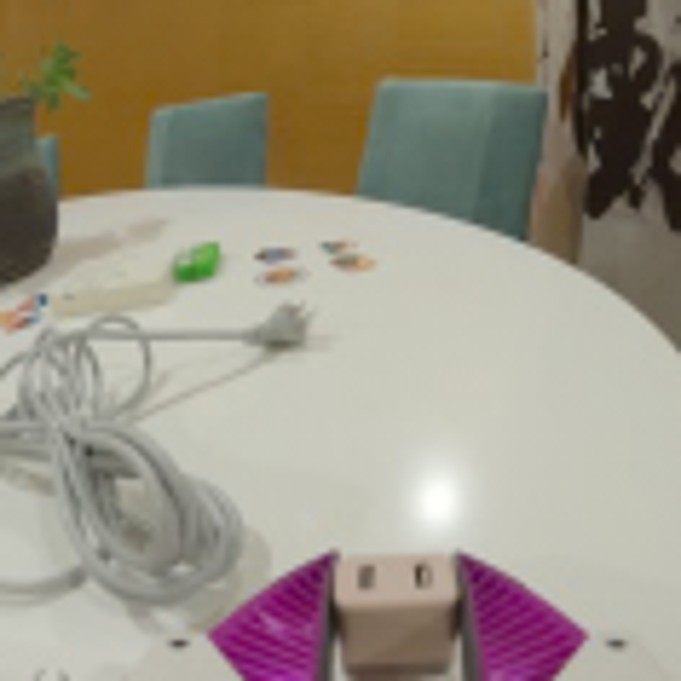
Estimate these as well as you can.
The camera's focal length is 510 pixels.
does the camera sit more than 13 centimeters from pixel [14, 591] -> Yes
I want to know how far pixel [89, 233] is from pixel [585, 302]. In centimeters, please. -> Approx. 86.3 centimeters
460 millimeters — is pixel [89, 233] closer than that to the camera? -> No
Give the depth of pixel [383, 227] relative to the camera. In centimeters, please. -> Approx. 70.6 centimeters
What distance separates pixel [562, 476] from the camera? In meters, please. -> Approx. 0.261 meters
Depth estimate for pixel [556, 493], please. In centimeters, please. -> Approx. 25.1 centimeters
